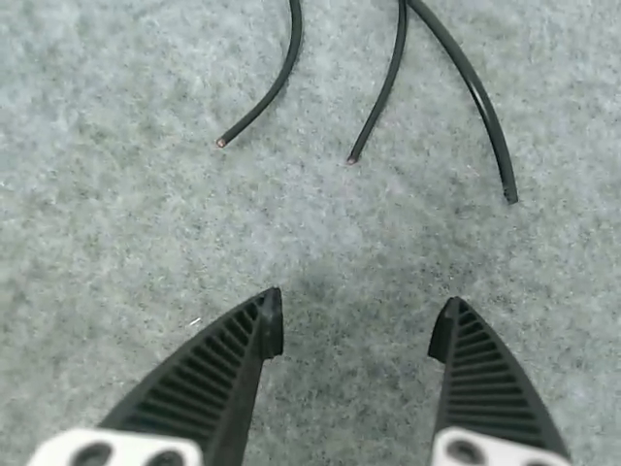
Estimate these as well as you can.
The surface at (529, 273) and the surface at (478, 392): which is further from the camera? surface at (529, 273)
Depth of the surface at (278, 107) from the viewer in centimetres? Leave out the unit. 16.9
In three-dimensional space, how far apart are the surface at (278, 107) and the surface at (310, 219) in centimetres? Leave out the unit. 4.6
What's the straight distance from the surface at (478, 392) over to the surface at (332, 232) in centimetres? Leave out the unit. 8.2
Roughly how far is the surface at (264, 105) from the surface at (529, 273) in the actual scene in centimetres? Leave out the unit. 12.1
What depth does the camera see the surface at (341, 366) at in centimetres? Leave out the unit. 15.1
